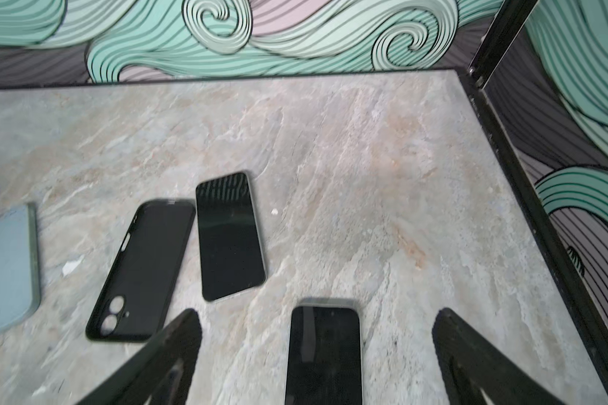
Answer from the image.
distance left right from fingers to the dark phone seen at (323, 379)? Reply in plain English.

Maybe 9 millimeters to the right.

By how much should the gripper move forward to bring its tips level with the dark phone seen at (323, 379)? Reply in plain English.

Around 66 millimeters forward.

